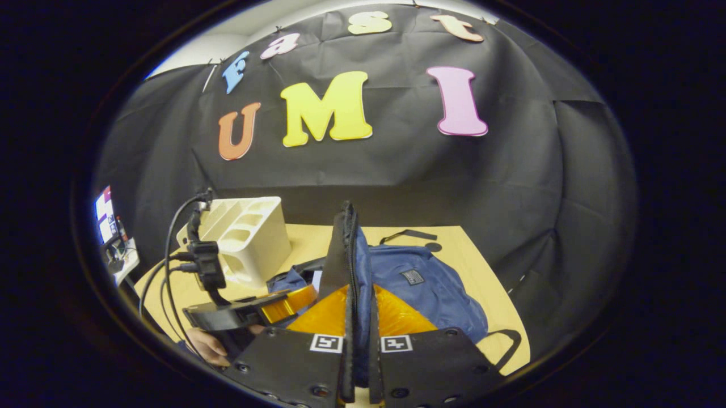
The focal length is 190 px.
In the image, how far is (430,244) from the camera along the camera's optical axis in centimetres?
56.8

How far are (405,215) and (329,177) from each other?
0.318 meters

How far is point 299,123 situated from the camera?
59.6 centimetres

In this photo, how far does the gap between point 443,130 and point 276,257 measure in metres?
0.646

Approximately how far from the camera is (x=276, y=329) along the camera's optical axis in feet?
0.233

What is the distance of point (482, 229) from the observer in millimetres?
584

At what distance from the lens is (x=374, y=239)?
627 mm

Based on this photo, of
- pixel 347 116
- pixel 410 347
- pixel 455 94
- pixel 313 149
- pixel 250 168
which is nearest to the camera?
pixel 410 347

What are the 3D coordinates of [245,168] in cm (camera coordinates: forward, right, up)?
(72.5, -53.9, 28.2)

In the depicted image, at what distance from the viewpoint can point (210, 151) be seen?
747 mm

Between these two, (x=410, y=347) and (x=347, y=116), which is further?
(x=347, y=116)

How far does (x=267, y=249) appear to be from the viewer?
0.423 metres

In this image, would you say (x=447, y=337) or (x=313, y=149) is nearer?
(x=447, y=337)

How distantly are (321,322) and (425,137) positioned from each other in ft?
1.936

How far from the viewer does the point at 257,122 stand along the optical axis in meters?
0.624

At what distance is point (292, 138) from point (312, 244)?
46.4 cm

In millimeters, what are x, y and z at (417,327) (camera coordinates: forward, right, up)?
(85, 32, -68)

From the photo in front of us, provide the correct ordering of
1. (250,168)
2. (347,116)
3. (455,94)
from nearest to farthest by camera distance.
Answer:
(455,94)
(347,116)
(250,168)

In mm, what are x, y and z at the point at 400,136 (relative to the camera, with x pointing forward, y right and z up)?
(525, 129, 303)

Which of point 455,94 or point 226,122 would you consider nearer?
point 455,94

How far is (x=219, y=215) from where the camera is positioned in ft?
1.665

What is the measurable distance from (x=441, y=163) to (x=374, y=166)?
8.67 inches

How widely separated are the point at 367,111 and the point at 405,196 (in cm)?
35.6
